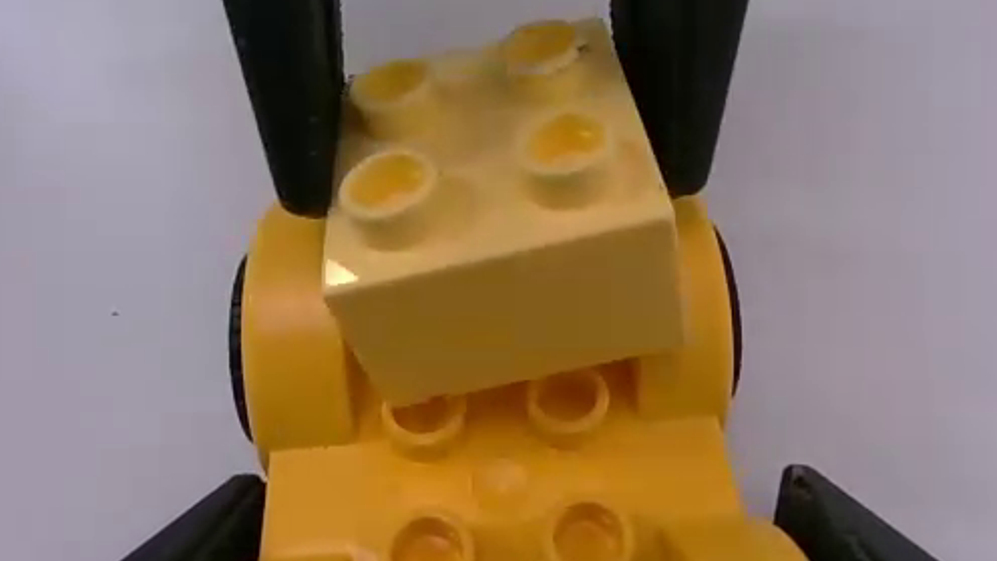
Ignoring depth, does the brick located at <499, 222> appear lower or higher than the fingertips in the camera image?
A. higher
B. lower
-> A
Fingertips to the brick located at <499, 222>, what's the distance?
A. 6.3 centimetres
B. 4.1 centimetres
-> B
